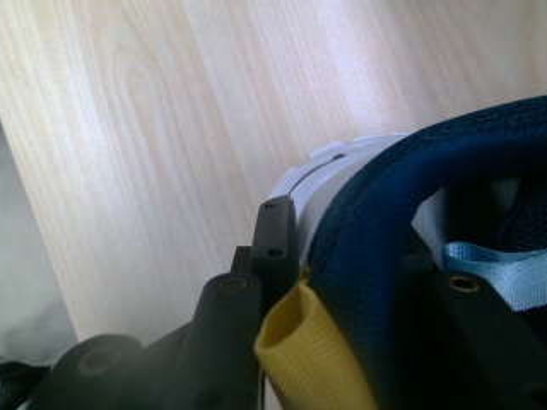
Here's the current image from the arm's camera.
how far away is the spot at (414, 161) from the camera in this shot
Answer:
8.3 centimetres
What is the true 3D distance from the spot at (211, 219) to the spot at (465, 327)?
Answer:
13.8 centimetres
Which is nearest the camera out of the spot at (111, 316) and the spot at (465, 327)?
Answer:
the spot at (465, 327)
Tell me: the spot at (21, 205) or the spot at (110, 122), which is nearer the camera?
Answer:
the spot at (110, 122)
